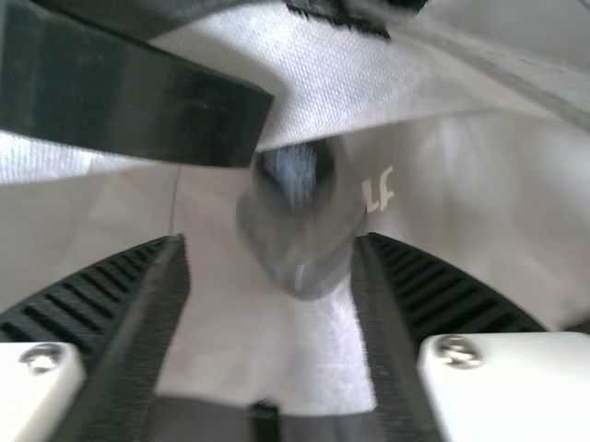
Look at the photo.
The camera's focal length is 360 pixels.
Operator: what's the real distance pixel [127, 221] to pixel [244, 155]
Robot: 19.6 cm
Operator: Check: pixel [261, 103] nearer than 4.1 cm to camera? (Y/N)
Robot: N
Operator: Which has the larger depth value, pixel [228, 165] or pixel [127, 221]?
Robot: pixel [127, 221]
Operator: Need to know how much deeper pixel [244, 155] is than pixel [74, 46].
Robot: 3.4 cm
